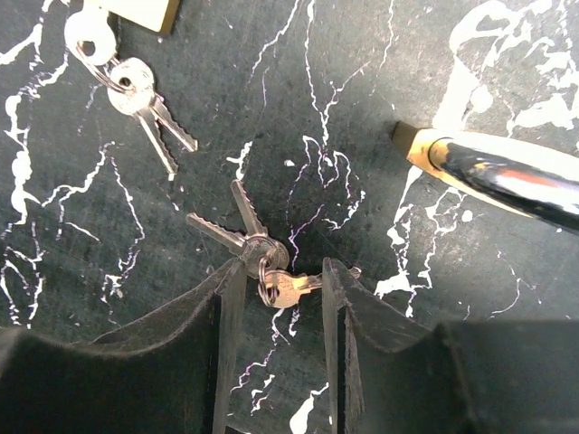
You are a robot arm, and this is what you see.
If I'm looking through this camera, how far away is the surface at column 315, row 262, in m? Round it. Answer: Approximately 0.17 metres.
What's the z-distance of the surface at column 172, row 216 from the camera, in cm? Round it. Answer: Approximately 17 centimetres.
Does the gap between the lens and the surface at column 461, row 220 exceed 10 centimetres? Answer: Yes.
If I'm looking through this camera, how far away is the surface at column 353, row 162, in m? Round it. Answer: Approximately 0.15 metres.
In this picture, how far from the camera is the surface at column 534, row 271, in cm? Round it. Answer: Approximately 15 centimetres.
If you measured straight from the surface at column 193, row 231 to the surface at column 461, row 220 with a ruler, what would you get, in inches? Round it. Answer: Approximately 4 inches.
